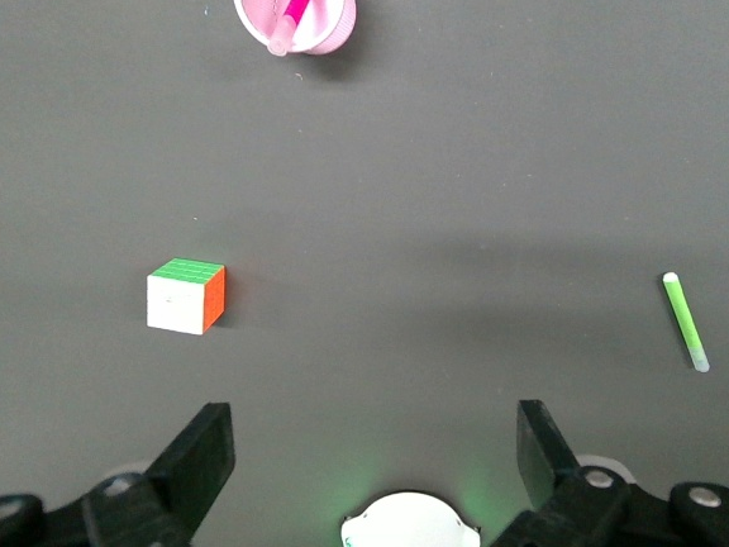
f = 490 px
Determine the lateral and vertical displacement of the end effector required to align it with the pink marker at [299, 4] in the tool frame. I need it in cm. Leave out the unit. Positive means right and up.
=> [-8.2, +24.5]
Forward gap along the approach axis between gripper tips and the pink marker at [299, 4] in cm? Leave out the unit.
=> 26.9
